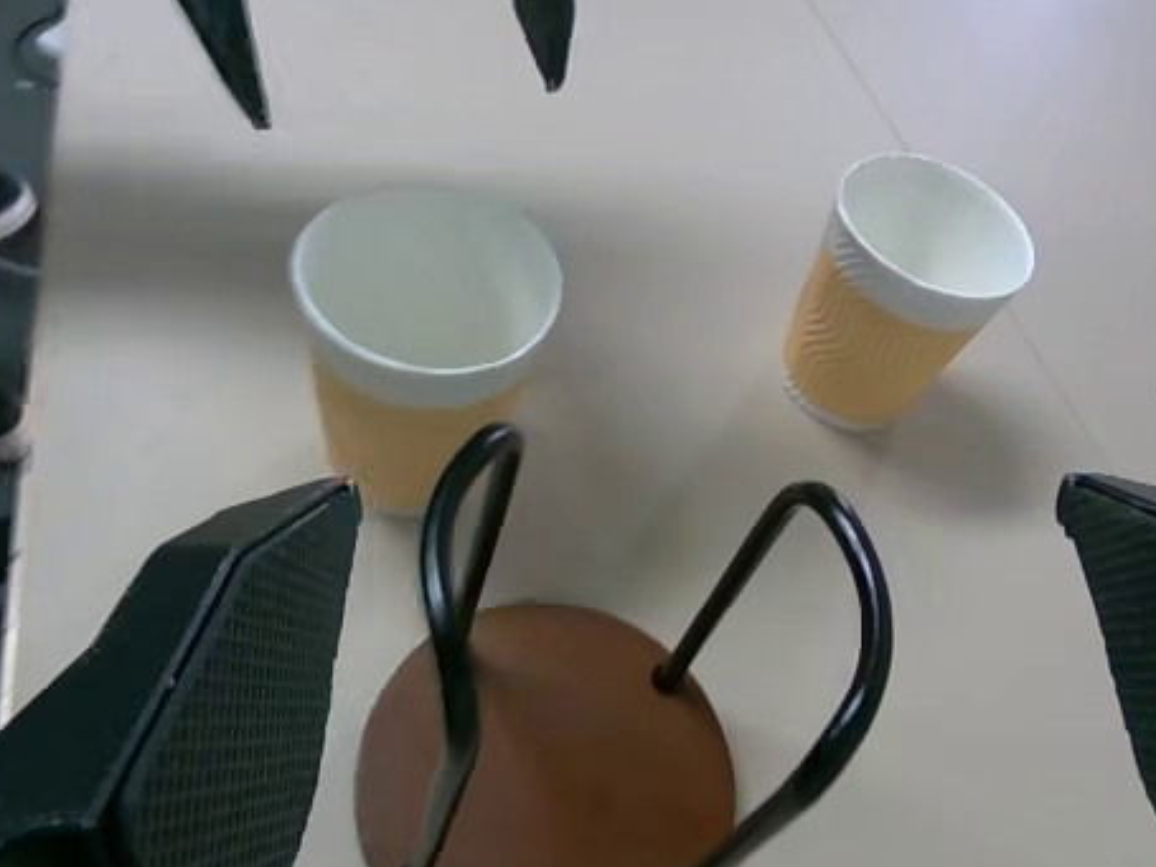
### If the robot picked up the paper cup, which horizontal direction would it need to carry it to reach the holder located at column 593, row 842?
left

### Which way, up or down in the image, would the holder located at column 593, row 842 have to slide to end up at the paper cup?
up

### Looking at the gripper camera image, is the paper cup wider than 0.2 m?
no

